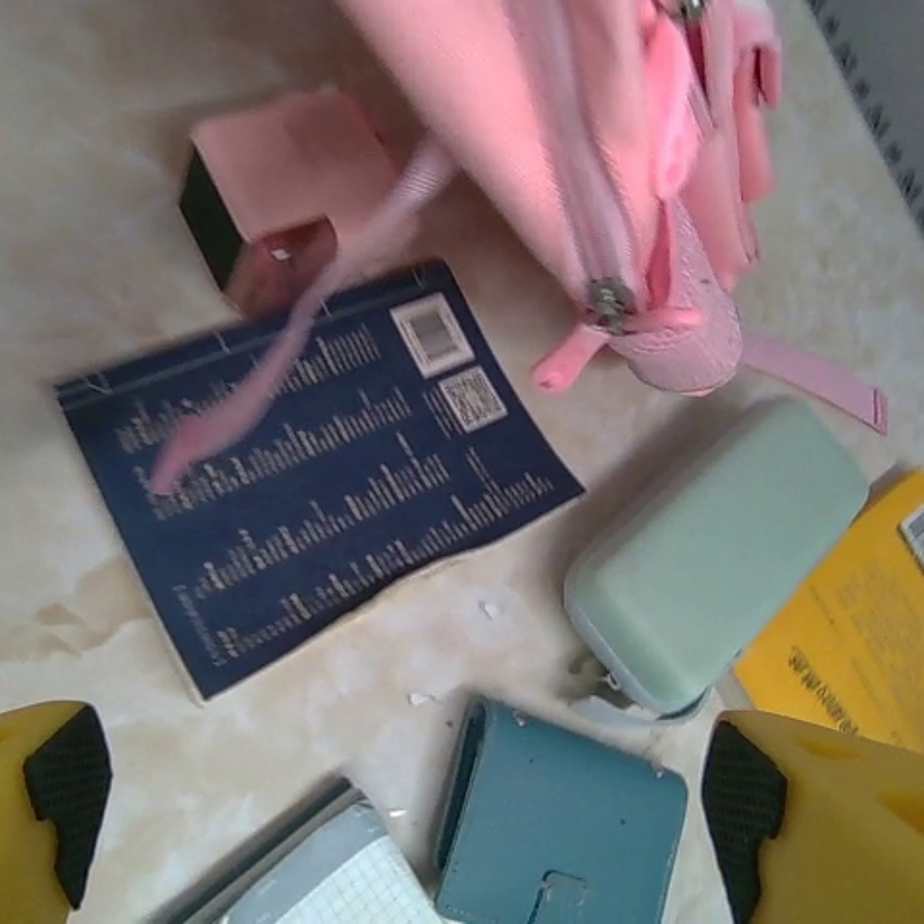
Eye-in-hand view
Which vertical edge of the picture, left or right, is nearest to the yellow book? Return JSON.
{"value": "right"}
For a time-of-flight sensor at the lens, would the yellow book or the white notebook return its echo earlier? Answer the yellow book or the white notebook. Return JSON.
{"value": "the white notebook"}
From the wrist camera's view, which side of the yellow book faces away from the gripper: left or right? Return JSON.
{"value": "right"}
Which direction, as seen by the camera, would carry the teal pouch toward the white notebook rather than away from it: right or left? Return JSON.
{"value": "left"}
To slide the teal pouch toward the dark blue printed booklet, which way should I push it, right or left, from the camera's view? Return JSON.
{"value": "left"}
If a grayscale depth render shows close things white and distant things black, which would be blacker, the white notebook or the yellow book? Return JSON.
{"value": "the yellow book"}
